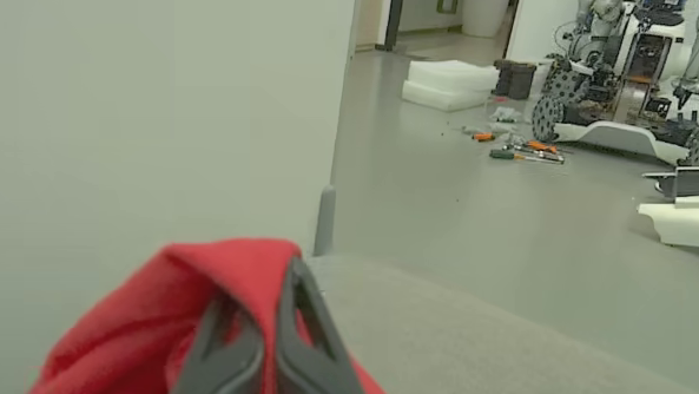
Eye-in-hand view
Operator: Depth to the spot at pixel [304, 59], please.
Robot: 95.6cm.
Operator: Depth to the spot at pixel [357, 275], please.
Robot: 63.6cm.
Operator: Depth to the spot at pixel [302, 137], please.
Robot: 101.4cm.
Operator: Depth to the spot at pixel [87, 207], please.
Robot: 66.3cm.
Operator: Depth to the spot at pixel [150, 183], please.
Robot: 74.1cm.
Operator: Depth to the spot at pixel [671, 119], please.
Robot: 263.2cm.
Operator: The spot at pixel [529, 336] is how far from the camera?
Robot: 57.2cm.
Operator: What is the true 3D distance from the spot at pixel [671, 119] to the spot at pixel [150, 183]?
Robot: 247.7cm.
